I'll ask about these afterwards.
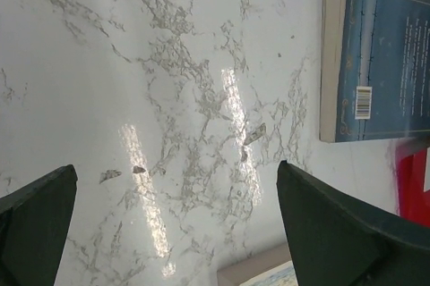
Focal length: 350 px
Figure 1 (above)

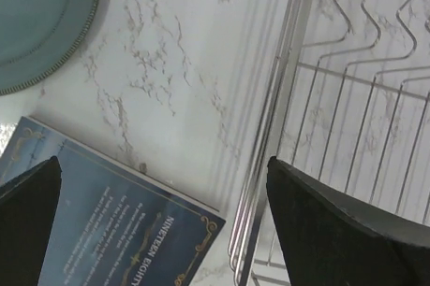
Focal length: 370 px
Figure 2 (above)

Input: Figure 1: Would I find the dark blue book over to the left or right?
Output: right
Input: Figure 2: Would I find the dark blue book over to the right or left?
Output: left
